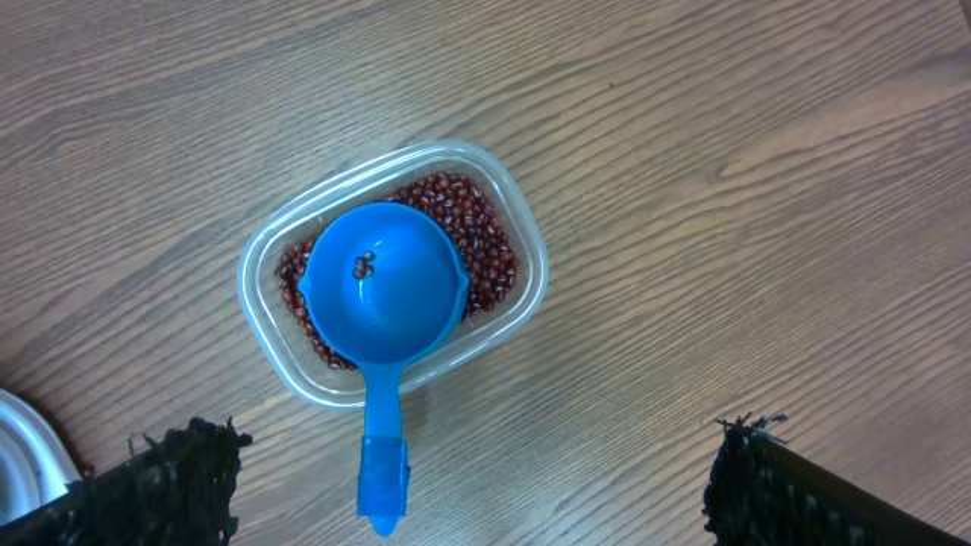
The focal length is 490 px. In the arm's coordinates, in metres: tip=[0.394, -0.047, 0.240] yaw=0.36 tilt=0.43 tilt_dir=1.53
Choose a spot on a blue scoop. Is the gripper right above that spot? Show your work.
Blue scoop: pixel (386, 313)
Where the gripper would land: (424, 323)
Offset right in the picture ≈ -0.022 m
Offset up in the picture ≈ 0.005 m
Picture right, in the arm's axes = (cos(yaw), sin(yaw)) = (cos(0.36), sin(0.36)) = (0.936, 0.352)
Picture up, in the arm's axes = (-sin(yaw), cos(yaw)) = (-0.352, 0.936)
Move = offset right × picture right + offset up × picture up = -0.022 × (0.936, 0.352) + 0.005 × (-0.352, 0.936) = (-0.022, -0.003) m
Target = tip + move = (0.394, -0.047) + (-0.022, -0.003) = (0.372, -0.050) m
Length of the move = √((-0.022)² + (-0.003)²) = 0.022 m
Lined up (within 0.02 m)? 0.022 ≥ 0.02, so no
